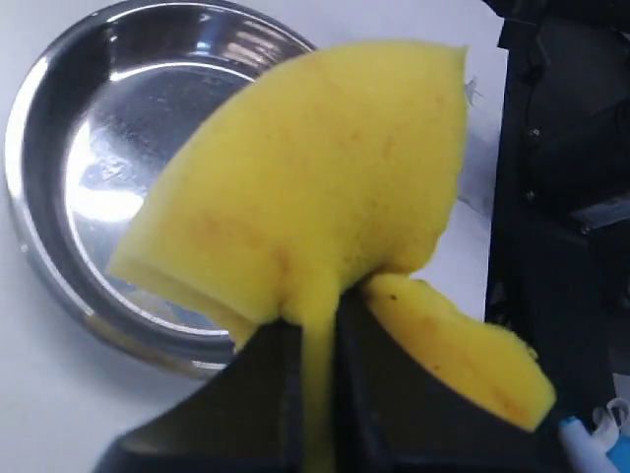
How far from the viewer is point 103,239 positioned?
0.885 feet

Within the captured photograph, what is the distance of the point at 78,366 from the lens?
25.3 centimetres

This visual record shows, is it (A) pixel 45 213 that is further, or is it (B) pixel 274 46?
(B) pixel 274 46

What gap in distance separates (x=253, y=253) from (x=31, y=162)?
7.79 inches

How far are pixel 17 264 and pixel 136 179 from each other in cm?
7.6

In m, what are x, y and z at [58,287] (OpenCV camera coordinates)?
(-0.116, 0.033, 0.223)

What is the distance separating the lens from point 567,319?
434mm

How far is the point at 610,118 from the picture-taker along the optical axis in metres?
0.397

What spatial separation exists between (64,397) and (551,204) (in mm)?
419

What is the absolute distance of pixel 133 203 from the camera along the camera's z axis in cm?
28.4

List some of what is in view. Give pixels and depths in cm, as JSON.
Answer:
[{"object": "squeezed sponge", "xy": [315, 188], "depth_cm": 10.1}, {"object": "plate", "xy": [39, 237], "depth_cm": 22.7}]

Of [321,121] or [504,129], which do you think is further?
[504,129]

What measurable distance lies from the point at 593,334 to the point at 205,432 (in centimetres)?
47.4

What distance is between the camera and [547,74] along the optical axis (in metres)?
0.555

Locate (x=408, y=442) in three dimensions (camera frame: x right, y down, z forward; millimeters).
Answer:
(10, 25, 54)

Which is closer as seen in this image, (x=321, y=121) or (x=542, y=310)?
(x=321, y=121)

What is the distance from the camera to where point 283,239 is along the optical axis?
0.323ft

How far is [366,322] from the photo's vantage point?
98mm
